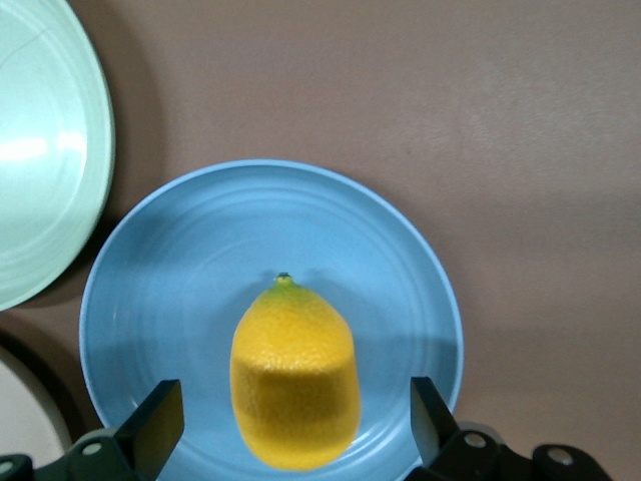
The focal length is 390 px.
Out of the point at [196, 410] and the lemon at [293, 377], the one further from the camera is the point at [196, 410].
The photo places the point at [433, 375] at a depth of 201 millimeters.
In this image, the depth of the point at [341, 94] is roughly 201 millimeters.
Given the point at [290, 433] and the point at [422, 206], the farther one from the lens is the point at [422, 206].
